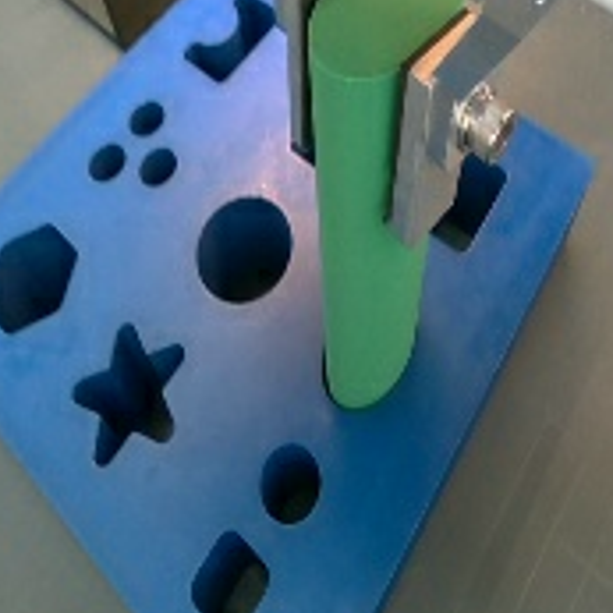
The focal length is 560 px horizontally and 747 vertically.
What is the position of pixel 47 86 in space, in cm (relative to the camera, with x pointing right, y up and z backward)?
(-17.2, 11.0, -37.2)

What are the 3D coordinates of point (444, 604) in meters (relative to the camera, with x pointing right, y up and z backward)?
(0.058, -0.094, -0.234)

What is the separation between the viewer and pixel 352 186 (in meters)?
0.139

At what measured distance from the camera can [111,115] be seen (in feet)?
0.944

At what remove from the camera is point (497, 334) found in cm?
22.2

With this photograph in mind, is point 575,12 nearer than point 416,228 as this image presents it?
No

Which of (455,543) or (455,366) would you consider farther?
(455,543)

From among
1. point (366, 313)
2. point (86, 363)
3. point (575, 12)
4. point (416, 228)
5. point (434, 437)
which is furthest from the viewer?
point (575, 12)

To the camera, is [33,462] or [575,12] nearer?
[33,462]

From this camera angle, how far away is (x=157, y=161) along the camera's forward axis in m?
0.279

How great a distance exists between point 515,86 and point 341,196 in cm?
24.1

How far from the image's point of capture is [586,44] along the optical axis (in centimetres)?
34.3

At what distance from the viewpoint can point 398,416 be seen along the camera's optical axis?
214 millimetres

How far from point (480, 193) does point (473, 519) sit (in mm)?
117

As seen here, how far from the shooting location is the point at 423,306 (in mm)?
230

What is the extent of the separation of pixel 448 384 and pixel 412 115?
116 millimetres

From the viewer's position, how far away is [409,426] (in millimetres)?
212

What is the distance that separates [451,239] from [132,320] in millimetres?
166

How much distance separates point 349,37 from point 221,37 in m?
0.200

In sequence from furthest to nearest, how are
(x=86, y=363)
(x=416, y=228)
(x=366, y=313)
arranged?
(x=86, y=363)
(x=366, y=313)
(x=416, y=228)

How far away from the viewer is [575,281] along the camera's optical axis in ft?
0.926

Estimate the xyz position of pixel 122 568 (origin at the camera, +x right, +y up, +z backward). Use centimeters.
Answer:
(-6.5, -7.0, -20.3)

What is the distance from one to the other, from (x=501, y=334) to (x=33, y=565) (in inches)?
8.62
